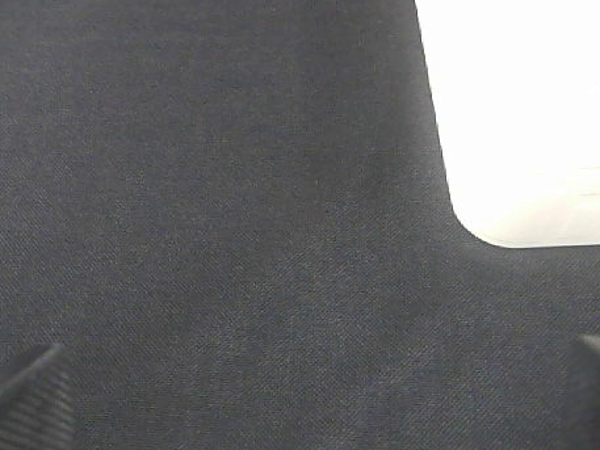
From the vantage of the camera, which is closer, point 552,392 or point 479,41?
point 479,41

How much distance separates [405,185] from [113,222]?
18.0cm

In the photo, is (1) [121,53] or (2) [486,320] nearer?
(2) [486,320]

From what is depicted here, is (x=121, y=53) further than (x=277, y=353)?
Yes

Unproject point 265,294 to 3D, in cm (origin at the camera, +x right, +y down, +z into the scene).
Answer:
(-1.9, 3.9, 37.0)

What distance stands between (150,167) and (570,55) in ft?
0.889

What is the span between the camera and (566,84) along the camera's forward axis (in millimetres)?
247

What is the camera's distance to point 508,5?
0.224m

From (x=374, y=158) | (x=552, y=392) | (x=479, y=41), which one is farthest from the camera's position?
(x=374, y=158)

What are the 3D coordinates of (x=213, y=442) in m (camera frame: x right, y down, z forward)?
(-0.042, 0.107, 0.325)

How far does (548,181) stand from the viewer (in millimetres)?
308

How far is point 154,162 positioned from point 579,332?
0.896 feet

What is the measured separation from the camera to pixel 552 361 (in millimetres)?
344

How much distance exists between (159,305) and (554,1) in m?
0.252

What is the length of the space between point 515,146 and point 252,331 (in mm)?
168

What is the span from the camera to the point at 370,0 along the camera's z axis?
0.512 m

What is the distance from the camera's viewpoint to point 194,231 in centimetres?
39.5

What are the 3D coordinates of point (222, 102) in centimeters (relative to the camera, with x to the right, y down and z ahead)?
(-5.3, -8.4, 45.4)

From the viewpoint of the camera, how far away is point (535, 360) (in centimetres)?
34.5

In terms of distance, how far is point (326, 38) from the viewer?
0.489 m

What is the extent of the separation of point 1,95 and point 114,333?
208 millimetres

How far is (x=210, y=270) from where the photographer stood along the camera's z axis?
1.244ft

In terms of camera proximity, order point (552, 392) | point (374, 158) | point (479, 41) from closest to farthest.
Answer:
point (479, 41), point (552, 392), point (374, 158)
